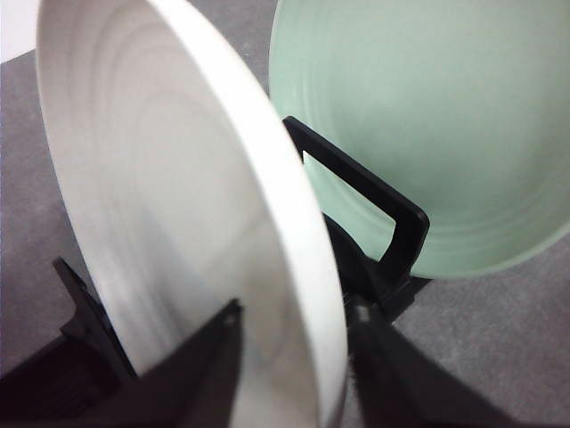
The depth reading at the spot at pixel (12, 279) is 28.5 cm.
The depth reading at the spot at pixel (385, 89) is 24.8 cm.
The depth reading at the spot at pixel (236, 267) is 14.3 cm.
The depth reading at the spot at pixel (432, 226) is 23.0 cm.
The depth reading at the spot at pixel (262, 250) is 12.8 cm.
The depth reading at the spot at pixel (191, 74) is 12.4 cm.
